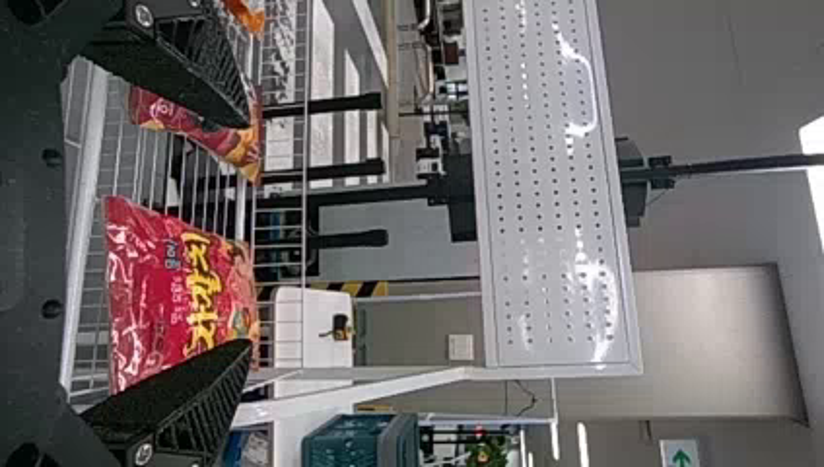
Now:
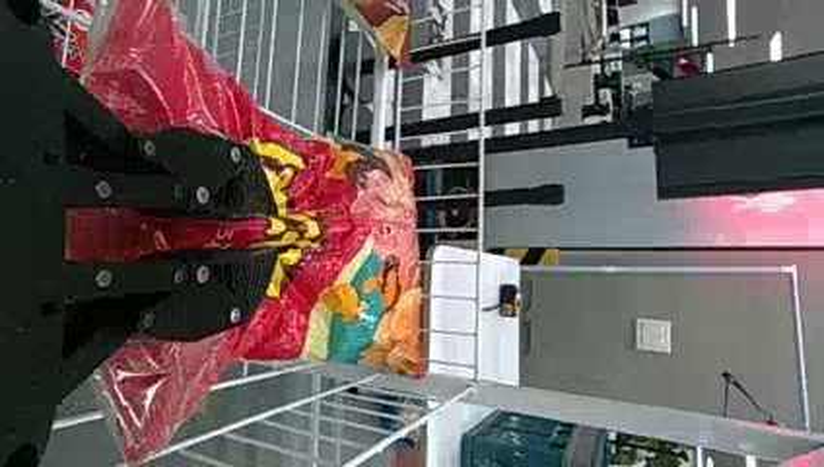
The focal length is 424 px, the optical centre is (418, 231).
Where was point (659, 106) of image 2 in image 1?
[448, 176]
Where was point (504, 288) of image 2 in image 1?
[337, 318]
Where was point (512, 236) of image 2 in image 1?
[347, 272]
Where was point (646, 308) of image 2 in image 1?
[455, 326]
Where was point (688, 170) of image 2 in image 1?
[469, 222]
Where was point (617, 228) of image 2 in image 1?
[432, 263]
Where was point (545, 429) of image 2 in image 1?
[369, 424]
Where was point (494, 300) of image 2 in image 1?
[329, 327]
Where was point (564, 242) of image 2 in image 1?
[392, 275]
